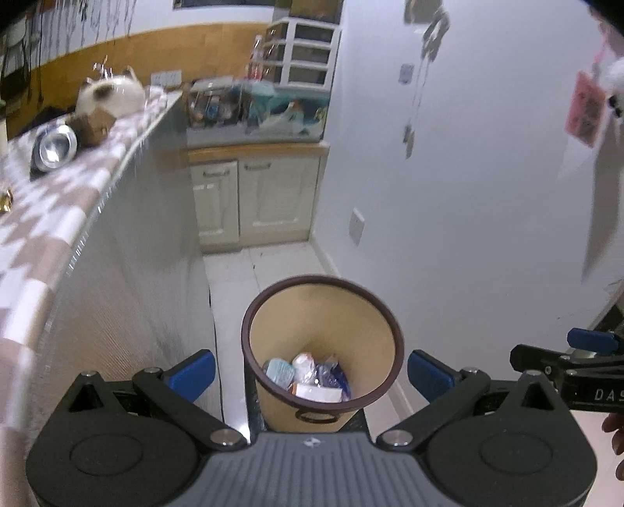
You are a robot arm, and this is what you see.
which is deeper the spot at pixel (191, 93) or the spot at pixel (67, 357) spot at pixel (191, 93)
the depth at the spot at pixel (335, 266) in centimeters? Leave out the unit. 120.1
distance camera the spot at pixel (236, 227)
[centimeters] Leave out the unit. 122.8
